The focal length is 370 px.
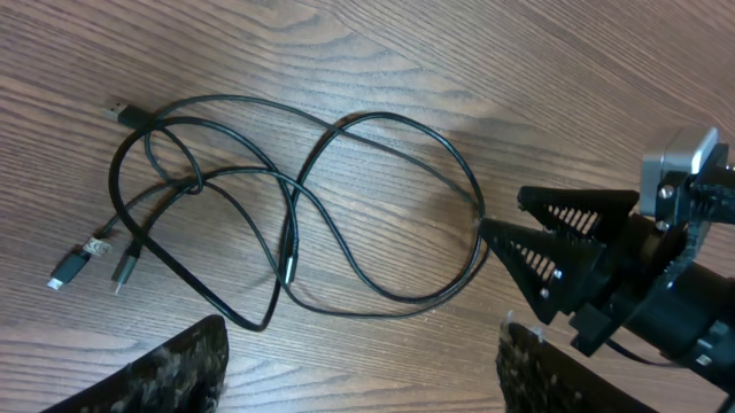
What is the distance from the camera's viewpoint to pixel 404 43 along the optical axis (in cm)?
30.7

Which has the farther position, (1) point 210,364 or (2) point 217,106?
(2) point 217,106

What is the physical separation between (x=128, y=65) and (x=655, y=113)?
0.50 metres

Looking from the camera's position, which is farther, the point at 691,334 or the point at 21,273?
the point at 21,273

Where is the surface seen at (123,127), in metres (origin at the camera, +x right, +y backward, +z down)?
(-0.172, -0.259, -0.056)

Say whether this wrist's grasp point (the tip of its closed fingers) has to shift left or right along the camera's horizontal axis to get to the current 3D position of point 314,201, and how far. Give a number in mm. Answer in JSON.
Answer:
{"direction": "left", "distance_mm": 44}

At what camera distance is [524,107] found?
0.35 meters

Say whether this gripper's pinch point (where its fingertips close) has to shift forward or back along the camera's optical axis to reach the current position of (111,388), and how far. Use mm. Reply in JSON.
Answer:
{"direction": "back", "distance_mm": 37}

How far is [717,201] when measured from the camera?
0.18 m

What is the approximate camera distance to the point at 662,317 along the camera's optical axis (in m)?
0.21

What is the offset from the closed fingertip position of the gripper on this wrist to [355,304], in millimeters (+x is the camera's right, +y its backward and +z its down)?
(-11, -244, 55)

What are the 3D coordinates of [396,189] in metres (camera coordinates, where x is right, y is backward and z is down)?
(0.025, -0.330, -0.015)

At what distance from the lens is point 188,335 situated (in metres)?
0.08

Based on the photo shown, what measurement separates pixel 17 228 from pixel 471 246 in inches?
14.12

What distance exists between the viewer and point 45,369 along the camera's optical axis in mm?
274

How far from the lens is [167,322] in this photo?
0.29 metres

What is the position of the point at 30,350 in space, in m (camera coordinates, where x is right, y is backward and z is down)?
(-0.246, -0.268, 0.104)

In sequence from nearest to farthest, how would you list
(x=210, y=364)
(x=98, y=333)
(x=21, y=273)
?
(x=210, y=364) < (x=21, y=273) < (x=98, y=333)

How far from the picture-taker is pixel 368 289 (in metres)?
0.34

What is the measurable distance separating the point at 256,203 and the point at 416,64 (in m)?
0.17

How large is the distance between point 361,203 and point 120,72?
19.9 centimetres

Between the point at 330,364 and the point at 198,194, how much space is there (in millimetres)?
191

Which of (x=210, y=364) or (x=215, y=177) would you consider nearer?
(x=210, y=364)

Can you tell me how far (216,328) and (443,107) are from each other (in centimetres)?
28.5

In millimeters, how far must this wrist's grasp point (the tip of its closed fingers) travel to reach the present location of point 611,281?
189

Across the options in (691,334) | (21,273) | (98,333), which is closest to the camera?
(691,334)

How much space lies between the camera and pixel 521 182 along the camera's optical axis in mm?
368
